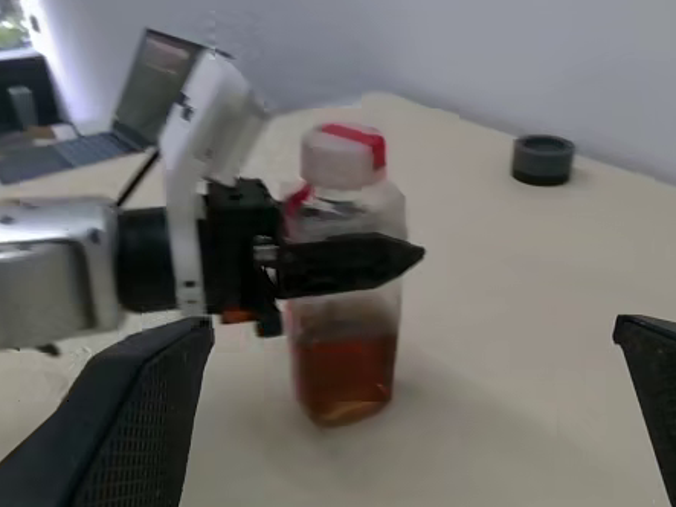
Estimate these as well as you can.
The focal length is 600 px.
viewer distance to pixel column 475, row 341 - 39.6 cm
viewer distance to pixel column 222, row 240 - 25.8 cm
viewer distance to pixel column 295, row 466 - 31.5 cm
